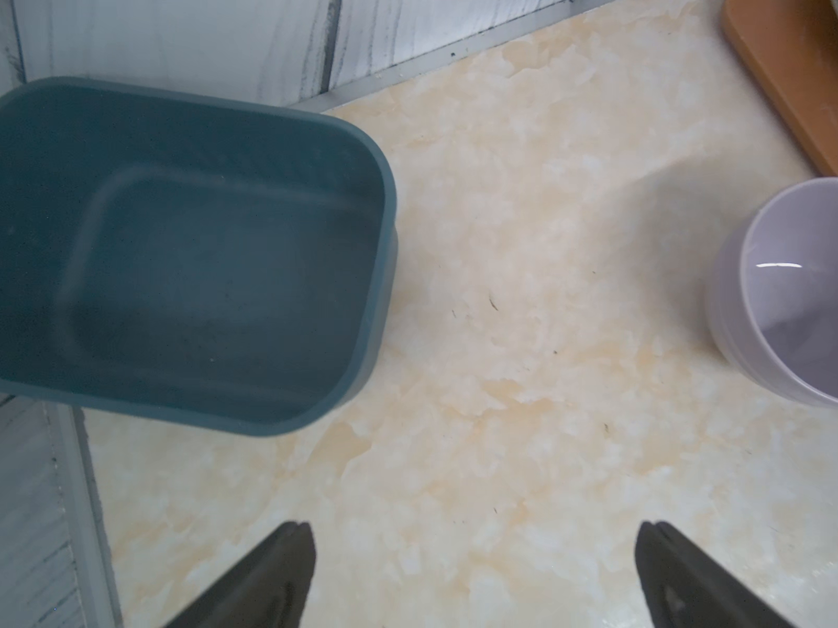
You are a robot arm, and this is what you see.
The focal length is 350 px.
After a vertical flip (top swapped with bottom), which half of the image would the teal storage box at pixel 174,232 be in, right or left?
left
To put the teal storage box at pixel 174,232 at the image centre by sliding the object itself, should it move left or right?
right
